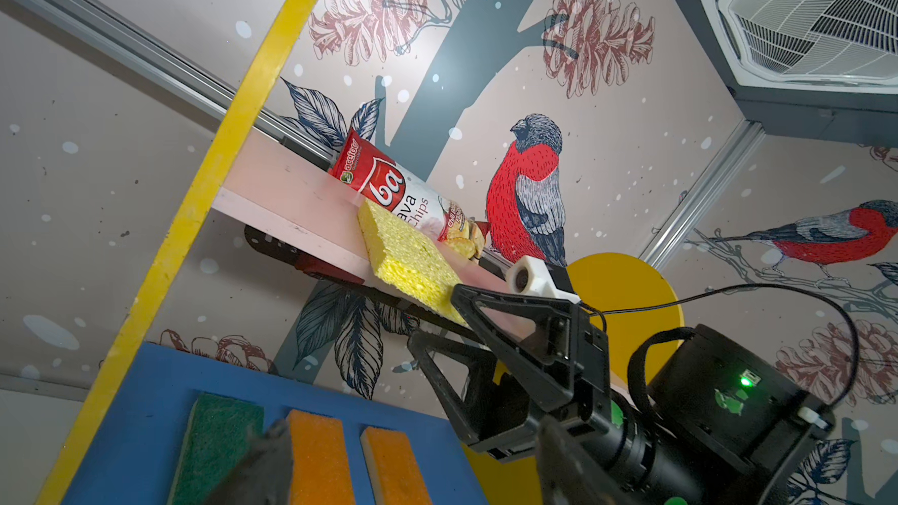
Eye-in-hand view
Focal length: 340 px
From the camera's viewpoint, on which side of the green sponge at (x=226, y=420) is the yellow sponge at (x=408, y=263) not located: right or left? left
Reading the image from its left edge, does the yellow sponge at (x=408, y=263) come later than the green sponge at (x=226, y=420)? yes
